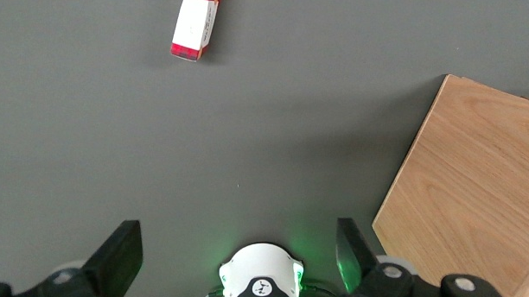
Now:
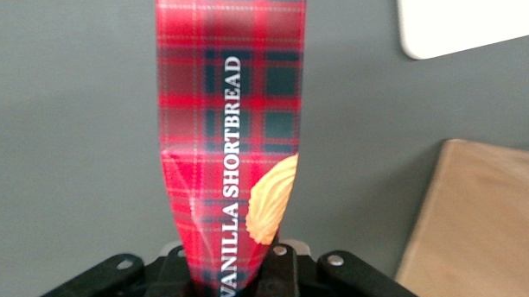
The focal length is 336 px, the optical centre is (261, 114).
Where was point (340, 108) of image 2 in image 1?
[354, 29]
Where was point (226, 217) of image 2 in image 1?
moved
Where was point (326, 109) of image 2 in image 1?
[342, 28]
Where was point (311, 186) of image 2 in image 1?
[320, 98]
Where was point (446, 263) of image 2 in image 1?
[427, 176]
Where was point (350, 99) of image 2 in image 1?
[364, 22]
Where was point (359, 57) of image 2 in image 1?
out of view
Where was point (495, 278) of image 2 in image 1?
[465, 176]
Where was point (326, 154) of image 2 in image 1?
[336, 71]
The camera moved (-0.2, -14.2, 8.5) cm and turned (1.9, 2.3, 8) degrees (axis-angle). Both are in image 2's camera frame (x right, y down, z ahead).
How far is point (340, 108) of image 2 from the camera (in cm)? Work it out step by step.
Same point in image 1: (354, 29)
Lens distortion: small
Without the rotation = (354, 29) rotated by (-1.9, -2.3, -8) degrees = (327, 31)
Disparity in y = 31 - 108 = -77 px
Pixels from centre = 31 - 114 = -83 px
Depth = (focal length · move down - pixels from centre · move ahead) / disparity = (336 · (-14.2) - (-83) · 8.5) / (-77) = (-4771.2 - (-705.5)) / (-77) = -4065.7 / (-77) = 52.8 cm
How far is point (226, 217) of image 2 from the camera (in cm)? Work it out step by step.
Same point in image 1: it moved, so can't triangulate
Estimated depth ≈ 8.7 cm
